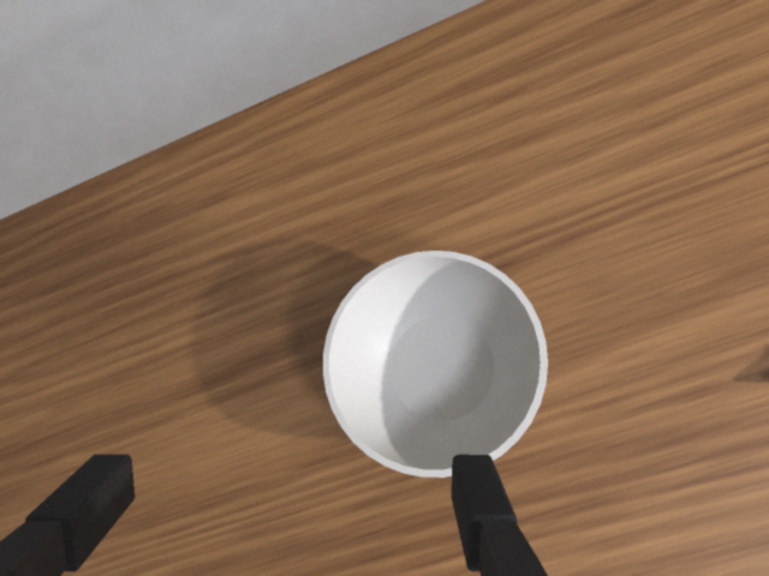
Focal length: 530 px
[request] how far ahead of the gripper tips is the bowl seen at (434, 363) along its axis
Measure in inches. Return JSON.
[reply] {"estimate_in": 5.3}
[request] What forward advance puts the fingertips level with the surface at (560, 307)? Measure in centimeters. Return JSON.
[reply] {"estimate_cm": 13.4}
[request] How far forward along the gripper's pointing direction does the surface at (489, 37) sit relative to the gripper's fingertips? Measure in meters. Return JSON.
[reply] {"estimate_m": 0.211}
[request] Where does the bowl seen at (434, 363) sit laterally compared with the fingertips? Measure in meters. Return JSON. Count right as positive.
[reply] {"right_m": 0.049}
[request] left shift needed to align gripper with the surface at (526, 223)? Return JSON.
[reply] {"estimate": false}
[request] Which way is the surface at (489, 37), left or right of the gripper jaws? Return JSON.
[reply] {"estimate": "right"}
